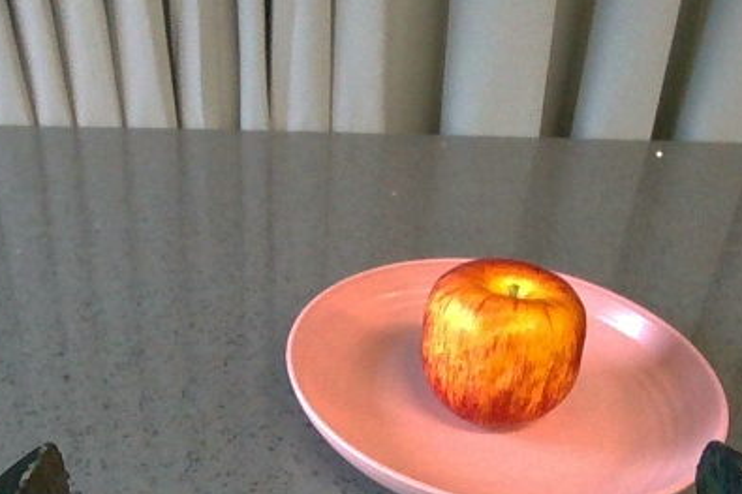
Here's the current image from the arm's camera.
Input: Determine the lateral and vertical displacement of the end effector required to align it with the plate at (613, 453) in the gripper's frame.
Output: 12.5 cm to the right, then 15.0 cm down
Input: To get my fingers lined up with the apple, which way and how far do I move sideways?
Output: 7.3 cm to the right
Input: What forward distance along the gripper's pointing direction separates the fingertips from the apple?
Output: ~17.8 cm
